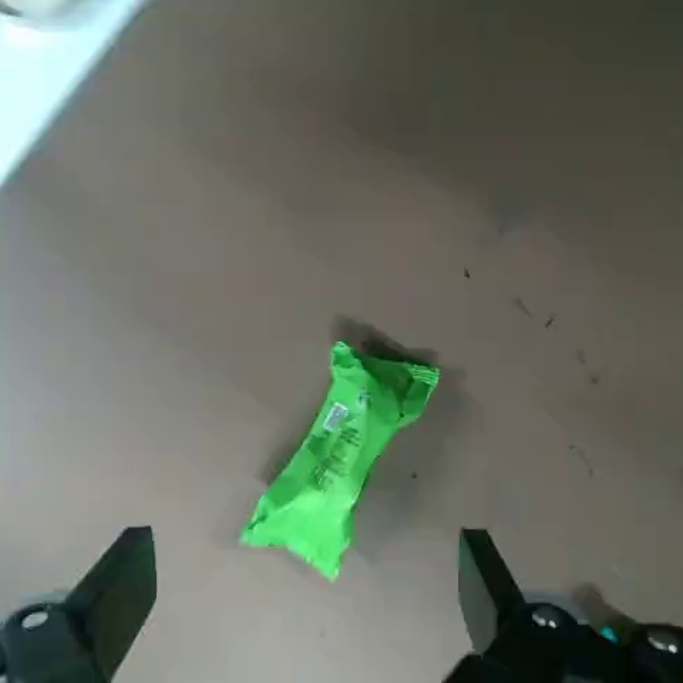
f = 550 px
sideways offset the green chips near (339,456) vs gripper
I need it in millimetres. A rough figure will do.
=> Roughly 7 millimeters right for the green chips near (339,456).
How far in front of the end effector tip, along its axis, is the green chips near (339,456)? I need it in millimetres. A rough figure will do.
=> Around 130 millimeters forward.
